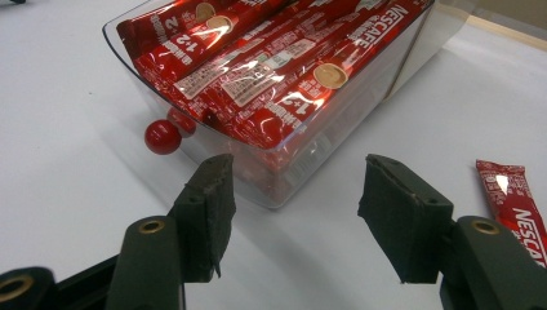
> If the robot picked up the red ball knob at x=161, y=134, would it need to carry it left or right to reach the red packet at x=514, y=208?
right
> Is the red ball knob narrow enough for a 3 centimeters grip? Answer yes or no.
Yes
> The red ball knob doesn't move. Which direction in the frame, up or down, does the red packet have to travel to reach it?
up
